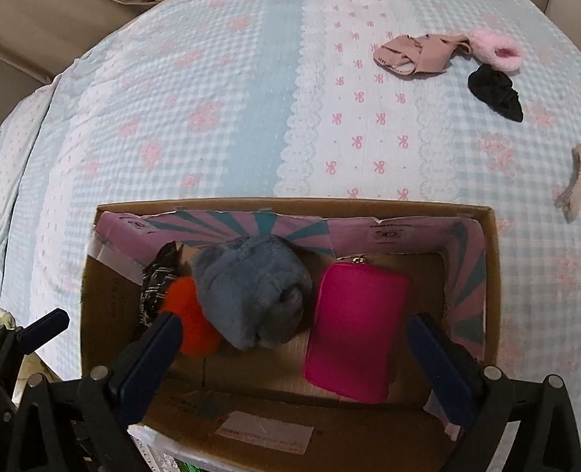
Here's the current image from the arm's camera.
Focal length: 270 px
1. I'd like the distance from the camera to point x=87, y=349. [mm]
181 millimetres, roughly.
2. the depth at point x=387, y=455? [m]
That's 0.119 metres.
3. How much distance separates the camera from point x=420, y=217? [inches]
Approximately 5.6 inches.
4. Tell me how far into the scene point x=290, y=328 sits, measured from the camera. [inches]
Around 7.0 inches.
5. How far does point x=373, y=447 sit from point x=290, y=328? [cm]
Around 10.6 centimetres.
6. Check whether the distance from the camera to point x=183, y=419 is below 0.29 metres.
yes
